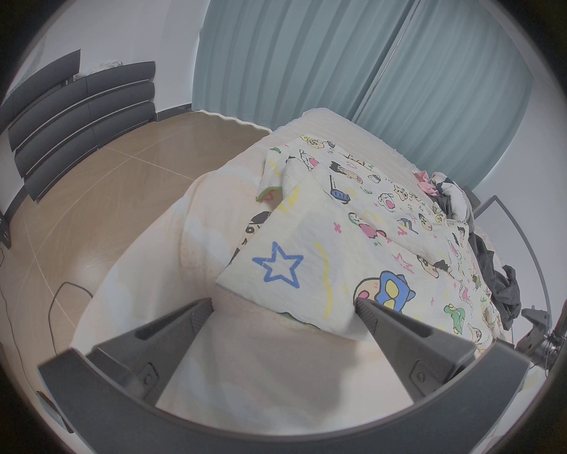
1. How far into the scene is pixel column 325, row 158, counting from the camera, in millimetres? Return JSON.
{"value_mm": 240}
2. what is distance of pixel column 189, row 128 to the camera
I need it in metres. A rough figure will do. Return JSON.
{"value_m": 1.03}
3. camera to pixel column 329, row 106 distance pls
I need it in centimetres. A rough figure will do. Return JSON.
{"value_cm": 111}
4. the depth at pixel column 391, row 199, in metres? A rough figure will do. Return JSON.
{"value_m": 0.23}
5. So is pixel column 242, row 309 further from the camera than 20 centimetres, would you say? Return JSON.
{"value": false}
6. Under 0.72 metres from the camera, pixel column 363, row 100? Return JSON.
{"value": false}
